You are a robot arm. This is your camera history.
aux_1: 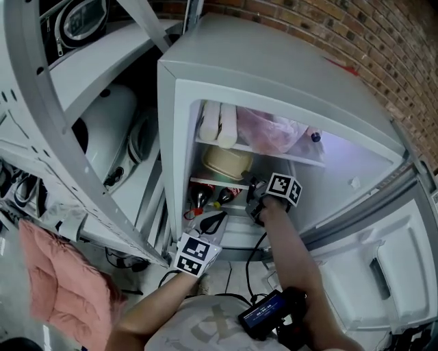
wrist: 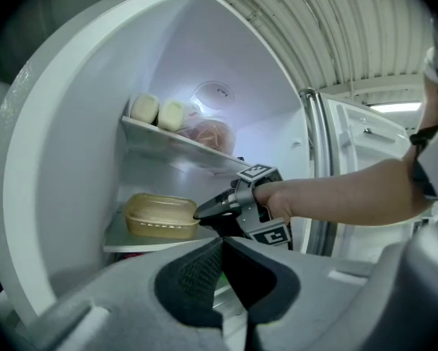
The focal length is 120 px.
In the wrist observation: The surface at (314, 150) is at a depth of 288 mm.
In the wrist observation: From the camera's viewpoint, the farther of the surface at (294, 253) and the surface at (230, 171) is the surface at (230, 171).
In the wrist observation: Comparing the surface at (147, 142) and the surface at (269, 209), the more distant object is the surface at (147, 142).
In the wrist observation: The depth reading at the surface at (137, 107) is 159 mm.
